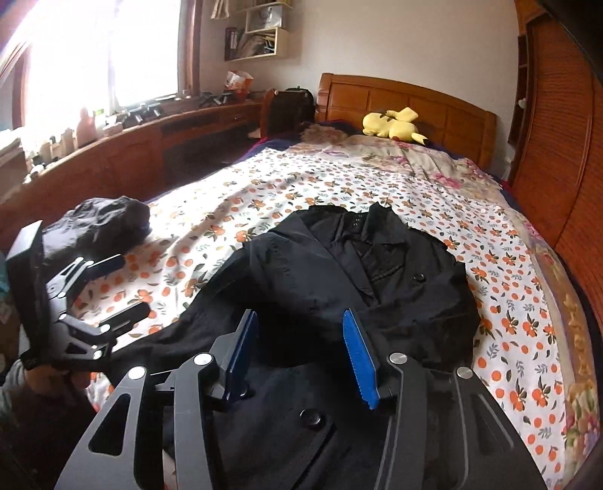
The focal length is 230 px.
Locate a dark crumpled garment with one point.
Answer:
(101, 222)

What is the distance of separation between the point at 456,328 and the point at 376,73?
6.455ft

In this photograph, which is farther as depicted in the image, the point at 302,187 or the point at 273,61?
the point at 273,61

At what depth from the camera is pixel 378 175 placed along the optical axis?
91.6 cm

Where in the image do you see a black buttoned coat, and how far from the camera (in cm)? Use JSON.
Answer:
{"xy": [339, 271], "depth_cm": 41.3}

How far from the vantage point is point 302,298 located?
1.222ft

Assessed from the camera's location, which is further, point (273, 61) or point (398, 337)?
point (273, 61)

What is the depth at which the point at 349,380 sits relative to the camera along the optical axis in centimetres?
24.9

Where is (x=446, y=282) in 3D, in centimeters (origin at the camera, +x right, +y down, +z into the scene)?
(27.0, 5.1, 37.3)

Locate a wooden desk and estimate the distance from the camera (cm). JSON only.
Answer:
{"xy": [132, 150], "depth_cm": 88.1}

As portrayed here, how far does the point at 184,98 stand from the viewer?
1.363 metres

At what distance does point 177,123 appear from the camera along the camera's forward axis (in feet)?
3.574

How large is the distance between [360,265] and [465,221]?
0.511m

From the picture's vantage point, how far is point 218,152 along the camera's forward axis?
57.36 inches

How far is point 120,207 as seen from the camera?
0.410m

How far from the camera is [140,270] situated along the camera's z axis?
40.3 centimetres

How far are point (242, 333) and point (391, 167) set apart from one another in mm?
1178

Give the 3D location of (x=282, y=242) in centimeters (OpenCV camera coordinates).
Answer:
(-4.0, -2.6, 46.6)

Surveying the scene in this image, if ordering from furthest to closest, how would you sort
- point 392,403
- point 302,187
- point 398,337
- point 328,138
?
1. point 328,138
2. point 302,187
3. point 398,337
4. point 392,403

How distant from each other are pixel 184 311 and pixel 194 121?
1387 mm
